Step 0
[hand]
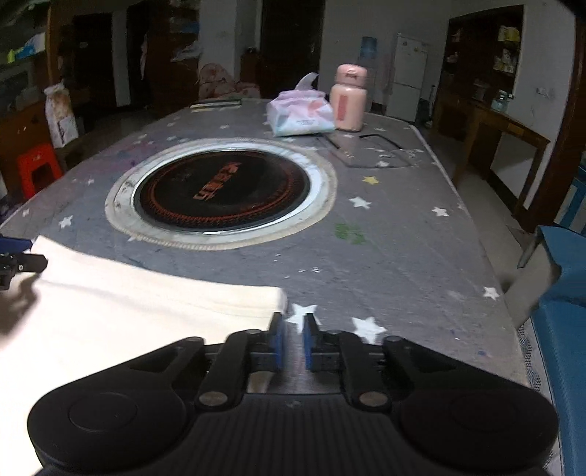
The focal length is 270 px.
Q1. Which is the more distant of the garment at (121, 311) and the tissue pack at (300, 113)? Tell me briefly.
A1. The tissue pack is deeper.

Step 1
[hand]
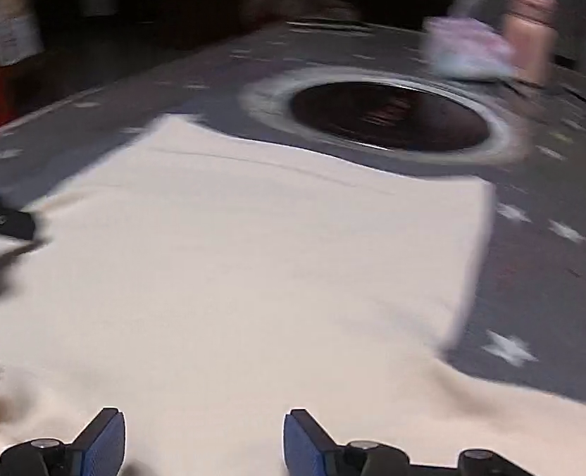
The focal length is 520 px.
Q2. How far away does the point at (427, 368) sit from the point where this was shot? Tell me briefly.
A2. The depth is 0.22 m.

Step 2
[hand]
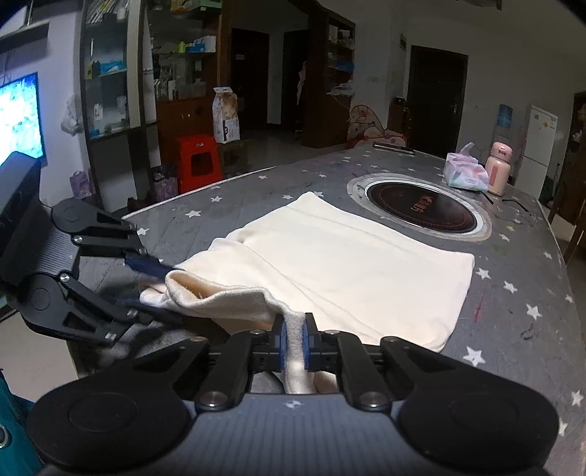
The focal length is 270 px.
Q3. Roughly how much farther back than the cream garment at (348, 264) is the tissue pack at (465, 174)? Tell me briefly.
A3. My estimate is 0.27 m.

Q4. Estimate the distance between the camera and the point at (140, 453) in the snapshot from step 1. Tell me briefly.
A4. Depth: 0.18 m.

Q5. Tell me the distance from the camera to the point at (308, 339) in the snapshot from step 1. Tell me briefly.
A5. That's 0.24 m.

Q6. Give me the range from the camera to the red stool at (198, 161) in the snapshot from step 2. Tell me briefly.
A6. Close to 1.93 m.

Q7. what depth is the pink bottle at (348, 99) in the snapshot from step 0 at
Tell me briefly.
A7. Close to 0.49 m.

